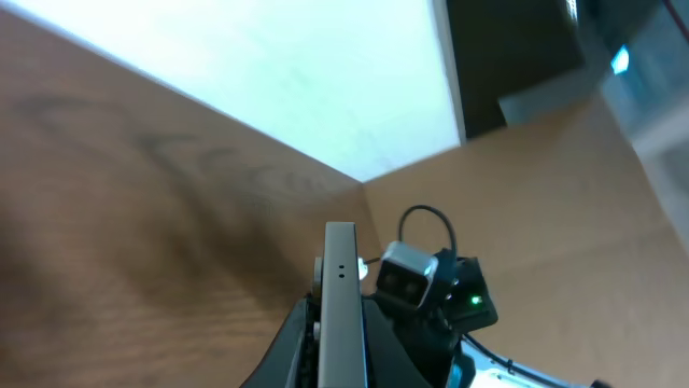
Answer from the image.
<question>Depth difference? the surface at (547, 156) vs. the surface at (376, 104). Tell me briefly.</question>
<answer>Subtracting the depth of the surface at (376, 104) from that of the surface at (547, 156) gives 0.325m.</answer>
